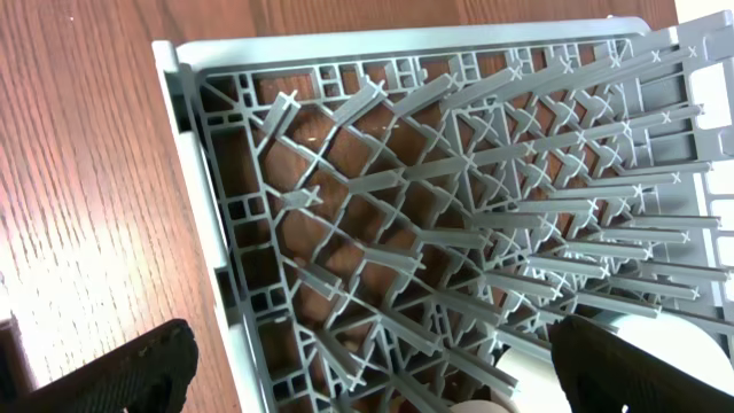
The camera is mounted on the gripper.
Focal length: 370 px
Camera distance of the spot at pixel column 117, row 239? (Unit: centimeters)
Somewhere near 24.9 cm.
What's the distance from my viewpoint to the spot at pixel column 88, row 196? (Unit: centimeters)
The spot at pixel column 88, row 196 sits about 24.3 cm away.
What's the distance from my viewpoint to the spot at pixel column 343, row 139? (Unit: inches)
Depth: 12.0 in.
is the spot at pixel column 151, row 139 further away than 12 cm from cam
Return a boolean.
True
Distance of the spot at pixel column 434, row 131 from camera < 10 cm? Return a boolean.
False
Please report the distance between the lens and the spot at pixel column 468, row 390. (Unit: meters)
Estimated at 0.333 m.
